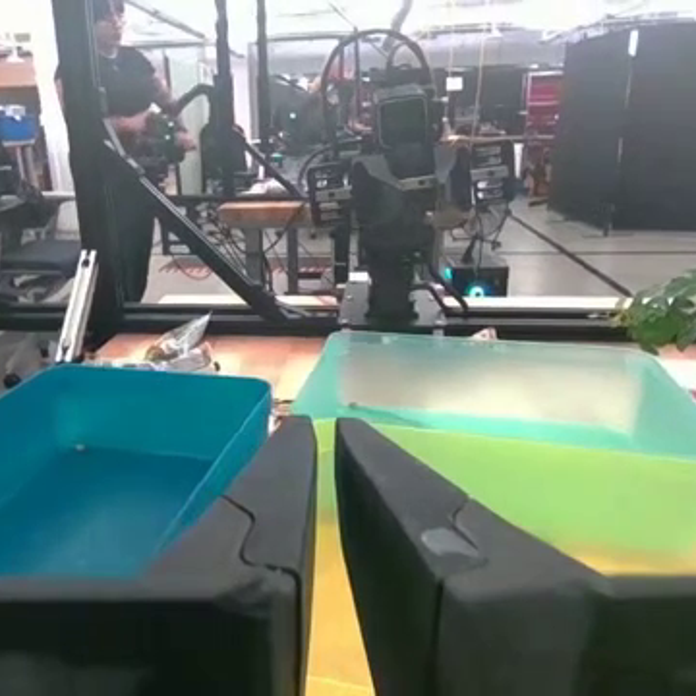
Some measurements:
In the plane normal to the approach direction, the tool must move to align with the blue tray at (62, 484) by 16.3 centimeters left and 19.1 centimeters down.
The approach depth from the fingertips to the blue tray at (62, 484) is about 28.8 centimeters.
